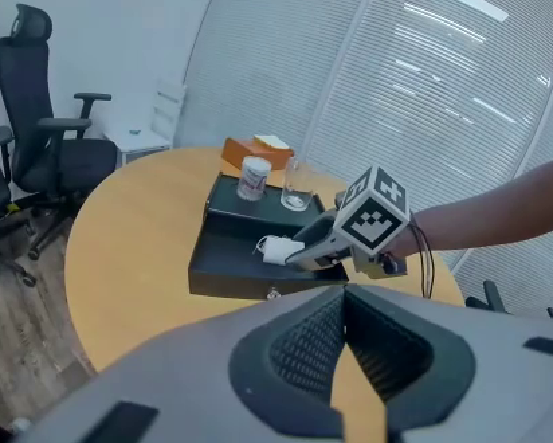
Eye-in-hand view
closer to viewer the spot at pixel (x=155, y=148) vs the spot at pixel (x=293, y=195) - The spot at pixel (x=293, y=195)
camera range to the spot at pixel (x=330, y=48) - 74.8 cm
depth of the spot at pixel (x=361, y=246) - 22.8 cm
the spot at pixel (x=340, y=159) z-depth - 94.9 cm
nearer item, the spot at pixel (x=254, y=117) vs the spot at pixel (x=155, y=138) - The spot at pixel (x=254, y=117)
dist the spot at pixel (x=155, y=138) to the spot at pixel (x=254, y=117) - 87.8 cm
measured distance the spot at pixel (x=330, y=48) to the spot at pixel (x=293, y=195) - 87.3 cm
the spot at pixel (x=361, y=246) → the spot at pixel (x=155, y=148) length - 158.9 cm
